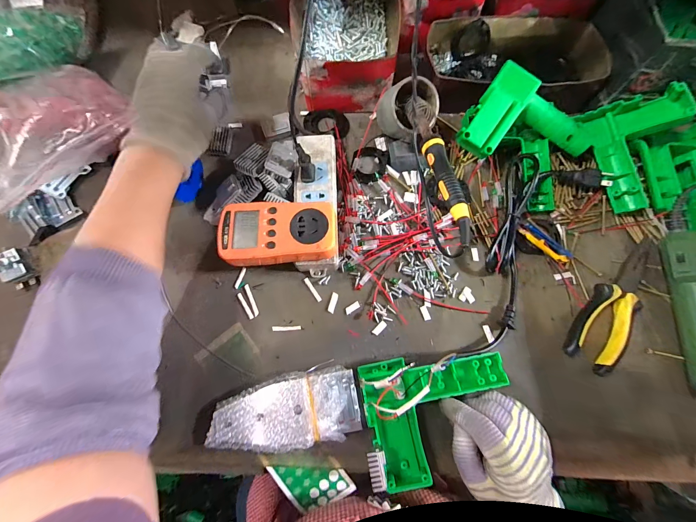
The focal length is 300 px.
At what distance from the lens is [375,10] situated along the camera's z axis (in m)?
0.474

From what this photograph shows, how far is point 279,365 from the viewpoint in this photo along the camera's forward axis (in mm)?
337

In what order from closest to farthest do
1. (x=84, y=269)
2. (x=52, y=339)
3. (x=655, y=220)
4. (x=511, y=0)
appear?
(x=52, y=339) < (x=84, y=269) < (x=655, y=220) < (x=511, y=0)

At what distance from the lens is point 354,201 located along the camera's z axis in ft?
1.305

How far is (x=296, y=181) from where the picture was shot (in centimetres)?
38.0

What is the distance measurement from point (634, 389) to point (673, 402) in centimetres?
4.0

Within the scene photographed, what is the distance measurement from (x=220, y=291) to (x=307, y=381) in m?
0.155

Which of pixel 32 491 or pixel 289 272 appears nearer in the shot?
pixel 32 491

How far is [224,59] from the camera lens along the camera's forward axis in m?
0.483

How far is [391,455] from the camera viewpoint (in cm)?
31.0

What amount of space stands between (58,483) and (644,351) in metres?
0.547

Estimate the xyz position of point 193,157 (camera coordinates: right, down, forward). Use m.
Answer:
(-0.157, -0.105, 0.301)

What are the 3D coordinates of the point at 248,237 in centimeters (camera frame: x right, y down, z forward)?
(-10.9, -2.5, 32.2)

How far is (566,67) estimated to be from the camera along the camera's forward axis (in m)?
0.469

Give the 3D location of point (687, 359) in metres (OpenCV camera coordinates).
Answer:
(0.387, 0.112, 0.338)

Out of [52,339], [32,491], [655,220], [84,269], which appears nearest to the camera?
[32,491]

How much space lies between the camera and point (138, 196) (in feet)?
0.860

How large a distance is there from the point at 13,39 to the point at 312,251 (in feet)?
1.543

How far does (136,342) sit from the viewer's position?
0.795 ft

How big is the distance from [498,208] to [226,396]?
408 millimetres

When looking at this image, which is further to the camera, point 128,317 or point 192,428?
point 192,428

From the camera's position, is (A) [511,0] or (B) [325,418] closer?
(B) [325,418]

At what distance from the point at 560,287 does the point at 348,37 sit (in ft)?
1.583
